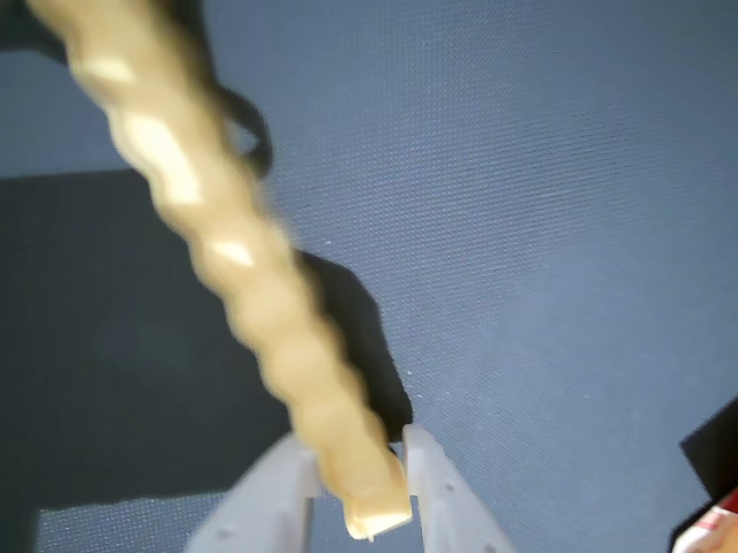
1. At what distance from the camera does the surface at (419, 222) appear (m)? Format: JSON
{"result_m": 0.128}
2. From the camera, how far is the surface at (439, 243) (m)? Format: JSON
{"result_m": 0.130}
3. Estimate depth: the surface at (87, 181). Give it in m. Format: JSON
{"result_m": 0.112}
4. what is distance of the surface at (456, 176) to the camera
Give it in m. Format: JSON
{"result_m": 0.128}
5. Length of the straight line joining the surface at (456, 176) and the surface at (419, 222) (m)? Format: JSON
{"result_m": 0.019}
